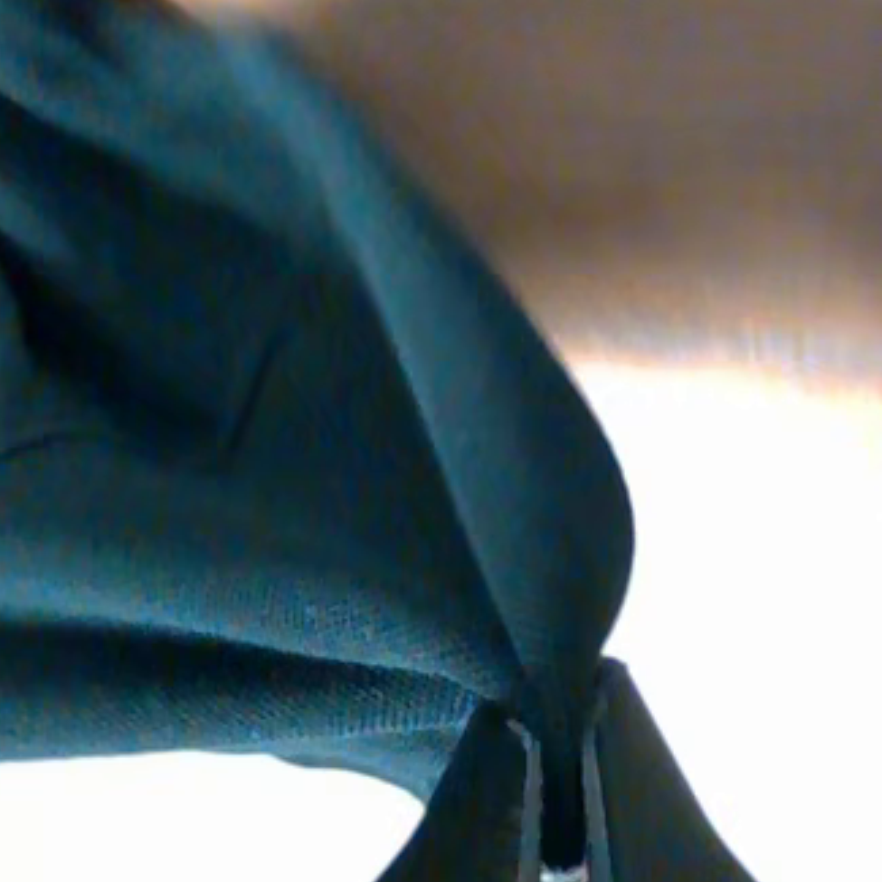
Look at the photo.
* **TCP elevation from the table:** 10.1 cm
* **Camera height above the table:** 18.1 cm
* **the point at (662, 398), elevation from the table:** 0.0 cm
